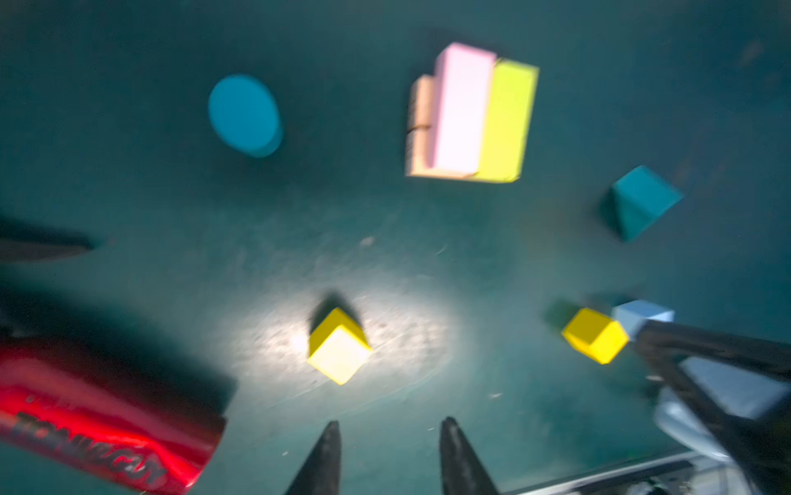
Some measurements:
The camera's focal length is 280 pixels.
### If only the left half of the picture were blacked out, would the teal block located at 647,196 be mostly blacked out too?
no

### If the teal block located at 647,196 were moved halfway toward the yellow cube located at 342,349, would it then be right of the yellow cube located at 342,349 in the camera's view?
yes

